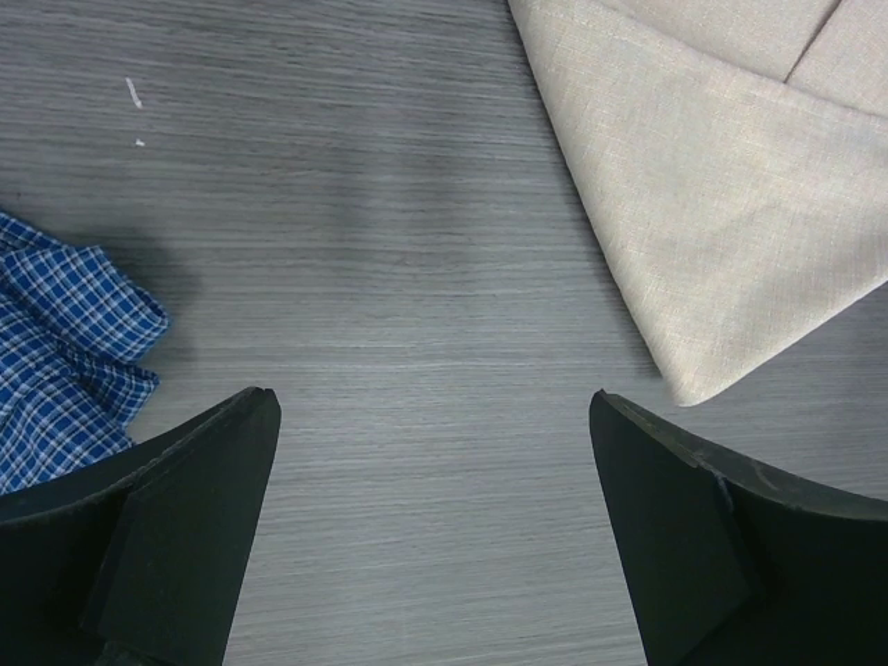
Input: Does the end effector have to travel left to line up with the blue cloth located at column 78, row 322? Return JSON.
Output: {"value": true}
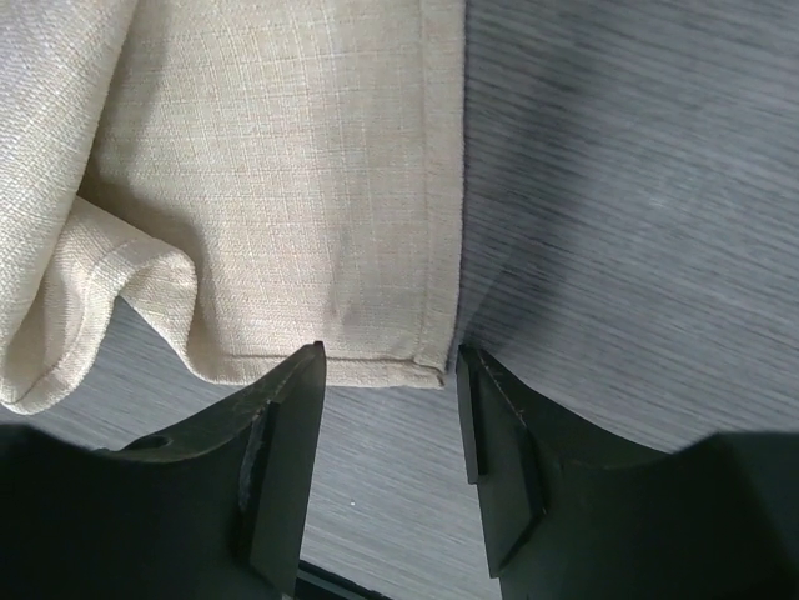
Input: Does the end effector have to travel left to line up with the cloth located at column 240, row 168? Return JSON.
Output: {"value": true}
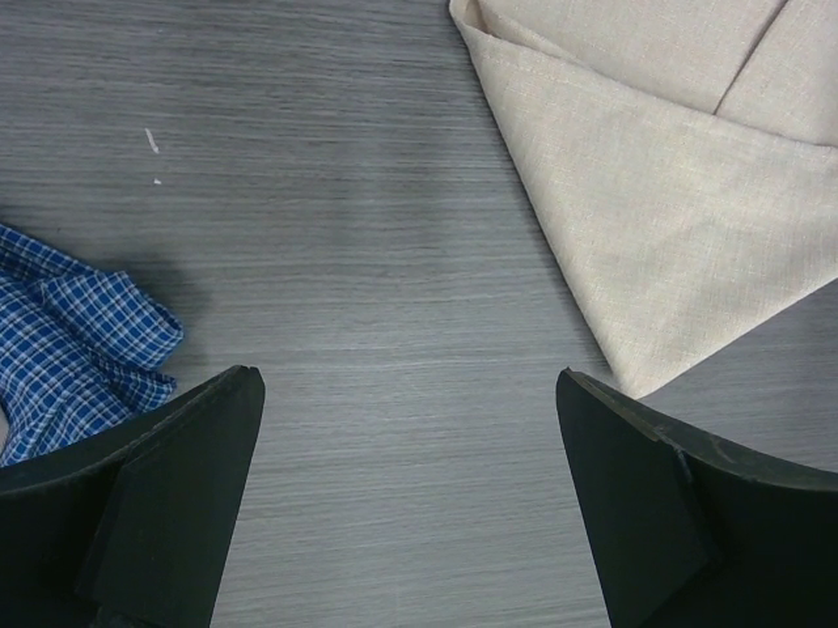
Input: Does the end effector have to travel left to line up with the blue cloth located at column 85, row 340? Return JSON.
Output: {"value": true}
